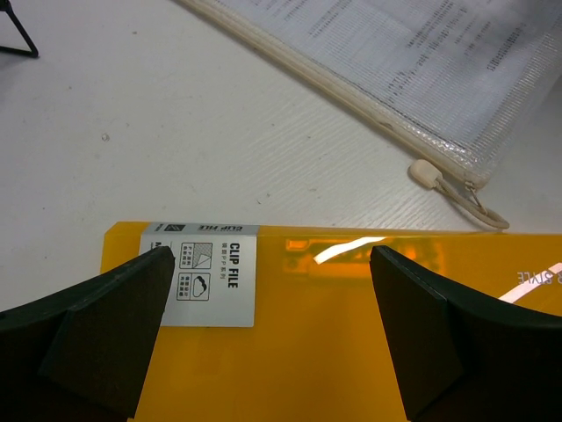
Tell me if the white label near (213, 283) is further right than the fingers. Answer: No.
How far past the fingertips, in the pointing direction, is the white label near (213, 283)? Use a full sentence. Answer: The forward offset of the white label near (213, 283) from the gripper's fingertips along the gripper's axis is 13 millimetres.
